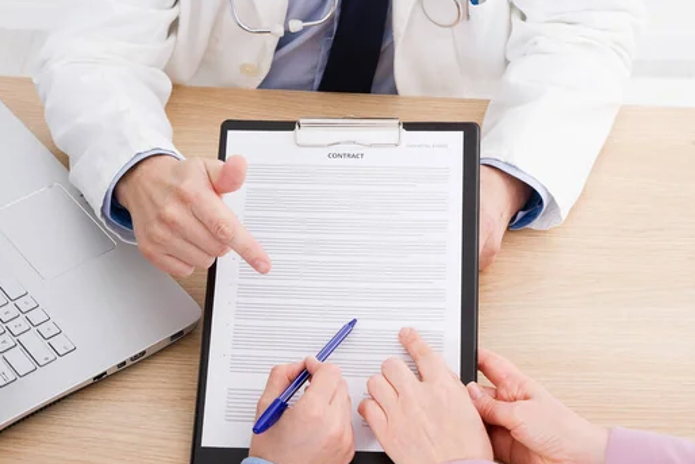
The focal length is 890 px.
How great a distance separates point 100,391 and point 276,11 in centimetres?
55

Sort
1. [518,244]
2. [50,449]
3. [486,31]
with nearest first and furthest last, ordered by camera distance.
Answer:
[50,449] < [518,244] < [486,31]

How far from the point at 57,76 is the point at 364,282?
45 centimetres

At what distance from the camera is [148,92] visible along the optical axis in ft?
3.38

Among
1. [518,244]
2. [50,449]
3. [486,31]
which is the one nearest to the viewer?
[50,449]

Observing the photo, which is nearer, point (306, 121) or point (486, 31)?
point (306, 121)

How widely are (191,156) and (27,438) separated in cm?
37

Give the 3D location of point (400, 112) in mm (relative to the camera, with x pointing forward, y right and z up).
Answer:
(1074, 65, 144)

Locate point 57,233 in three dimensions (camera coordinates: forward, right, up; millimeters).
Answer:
(927, -303, -1)

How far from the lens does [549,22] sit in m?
1.09

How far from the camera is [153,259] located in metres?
0.88

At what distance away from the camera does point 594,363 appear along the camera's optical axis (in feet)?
2.84

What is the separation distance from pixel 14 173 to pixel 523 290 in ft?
1.86

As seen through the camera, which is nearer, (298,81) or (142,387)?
(142,387)

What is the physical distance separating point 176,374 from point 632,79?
4.80 ft

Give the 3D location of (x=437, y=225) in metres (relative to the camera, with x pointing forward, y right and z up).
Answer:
(0.84, 0.09, 0.01)

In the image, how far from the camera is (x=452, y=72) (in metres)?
1.22

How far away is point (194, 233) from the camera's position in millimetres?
841

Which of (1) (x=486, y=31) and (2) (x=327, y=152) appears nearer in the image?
(2) (x=327, y=152)

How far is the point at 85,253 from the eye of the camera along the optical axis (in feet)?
2.99

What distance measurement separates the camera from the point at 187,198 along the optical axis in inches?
33.5

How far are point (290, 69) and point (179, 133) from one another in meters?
0.26

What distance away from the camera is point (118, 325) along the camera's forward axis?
86 cm
